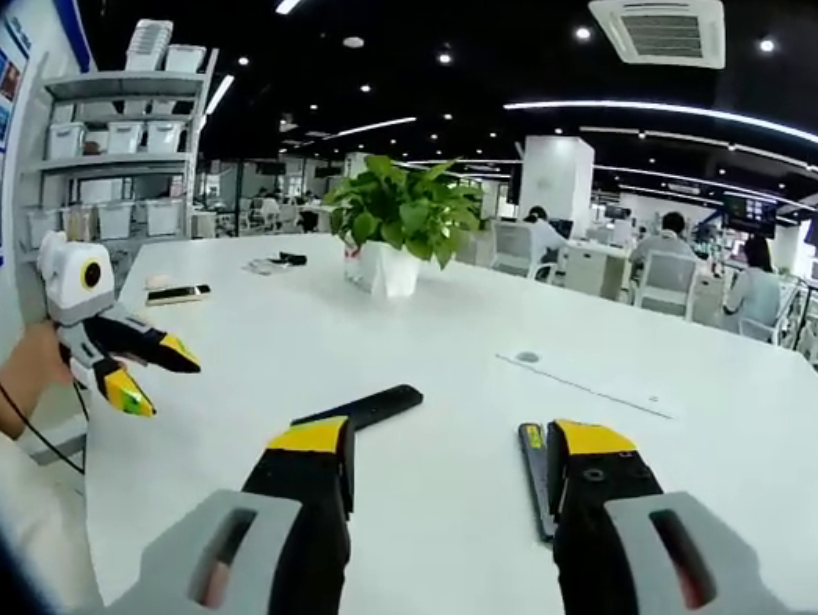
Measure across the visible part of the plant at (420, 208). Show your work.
Physical size: about 35.4 cm
Endpoints: (337, 188), (478, 222)
Size in the image = sqrt((478 - 337)^2 + (222 - 188)^2) = 145 px
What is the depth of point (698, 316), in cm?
222.7
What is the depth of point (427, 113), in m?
5.15
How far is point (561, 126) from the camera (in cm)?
514.4
